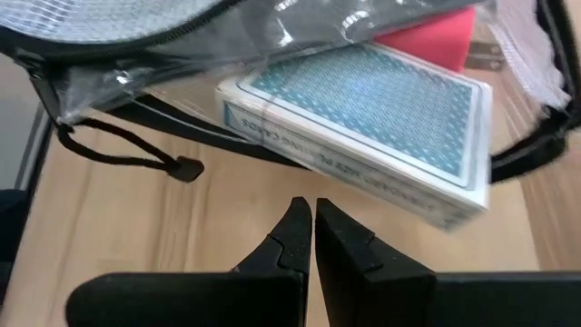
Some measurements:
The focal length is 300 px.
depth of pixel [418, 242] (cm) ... 15
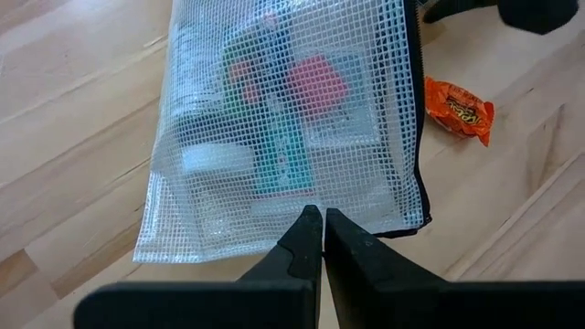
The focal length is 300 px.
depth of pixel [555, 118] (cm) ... 31
